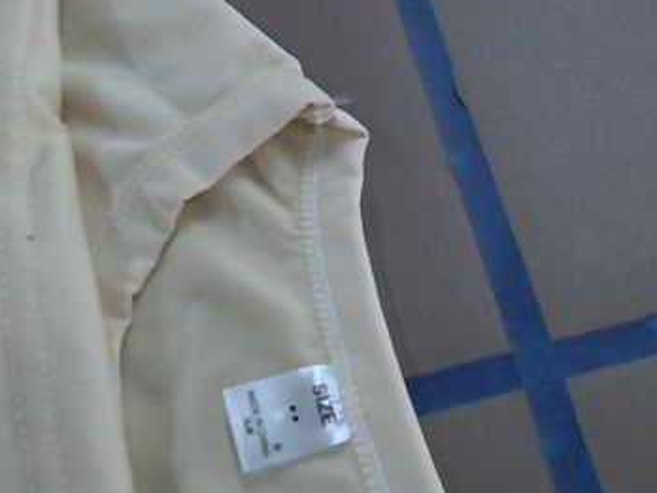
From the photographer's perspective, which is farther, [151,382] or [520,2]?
[520,2]

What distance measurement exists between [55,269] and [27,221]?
1.7cm

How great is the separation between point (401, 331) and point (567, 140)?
0.07 metres

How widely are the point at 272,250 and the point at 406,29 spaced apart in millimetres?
82

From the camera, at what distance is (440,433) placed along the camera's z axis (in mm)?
198

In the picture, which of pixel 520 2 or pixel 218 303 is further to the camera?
pixel 520 2

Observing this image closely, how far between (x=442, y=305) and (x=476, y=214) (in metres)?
0.03

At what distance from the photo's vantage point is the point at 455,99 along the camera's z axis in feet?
0.81

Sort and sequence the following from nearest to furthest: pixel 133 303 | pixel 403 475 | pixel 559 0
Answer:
pixel 403 475 < pixel 133 303 < pixel 559 0

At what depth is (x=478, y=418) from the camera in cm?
19.8

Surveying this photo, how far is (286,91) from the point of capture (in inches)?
9.45

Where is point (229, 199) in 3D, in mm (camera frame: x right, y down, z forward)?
(-26, -12, 238)

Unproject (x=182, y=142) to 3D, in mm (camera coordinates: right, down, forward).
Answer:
(-39, -27, 242)

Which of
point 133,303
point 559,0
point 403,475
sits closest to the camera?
point 403,475

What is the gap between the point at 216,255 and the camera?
0.23 metres

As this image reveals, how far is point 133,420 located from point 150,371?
0.01 meters

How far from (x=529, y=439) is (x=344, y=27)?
0.14m

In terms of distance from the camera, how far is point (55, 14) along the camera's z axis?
27.2 centimetres

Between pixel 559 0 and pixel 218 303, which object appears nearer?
pixel 218 303

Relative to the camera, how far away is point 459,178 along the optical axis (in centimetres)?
23.3

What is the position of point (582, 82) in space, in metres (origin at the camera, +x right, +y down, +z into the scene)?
(0.071, -0.046, 0.242)

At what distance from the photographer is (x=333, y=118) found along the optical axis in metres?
0.24

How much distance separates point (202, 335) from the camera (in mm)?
218
